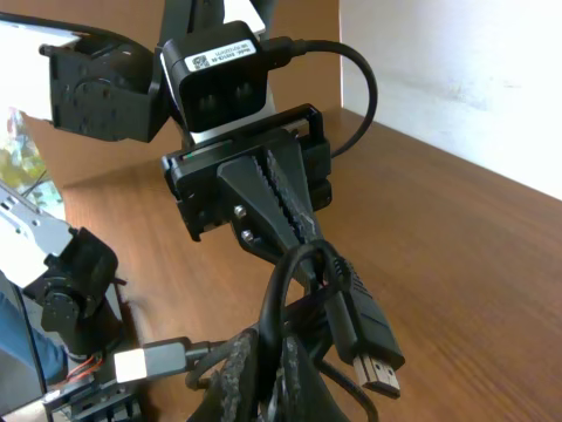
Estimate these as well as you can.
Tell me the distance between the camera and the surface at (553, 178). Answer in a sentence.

The surface at (553, 178) is at a depth of 0.678 metres.

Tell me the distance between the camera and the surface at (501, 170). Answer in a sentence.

The surface at (501, 170) is at a depth of 0.763 metres.

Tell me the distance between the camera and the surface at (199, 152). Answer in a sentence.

The surface at (199, 152) is at a depth of 0.216 metres.

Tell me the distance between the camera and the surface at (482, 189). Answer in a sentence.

The surface at (482, 189) is at a depth of 0.729 metres.

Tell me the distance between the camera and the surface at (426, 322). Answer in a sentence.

The surface at (426, 322) is at a depth of 0.488 metres.

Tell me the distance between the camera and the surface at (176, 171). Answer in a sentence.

The surface at (176, 171) is at a depth of 0.207 metres.

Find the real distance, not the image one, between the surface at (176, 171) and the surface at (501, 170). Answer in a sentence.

The surface at (501, 170) lies at a distance from the surface at (176, 171) of about 0.750 metres.

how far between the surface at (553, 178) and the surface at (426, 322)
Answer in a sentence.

The 3D distance between the surface at (553, 178) and the surface at (426, 322) comes to 0.407 metres.

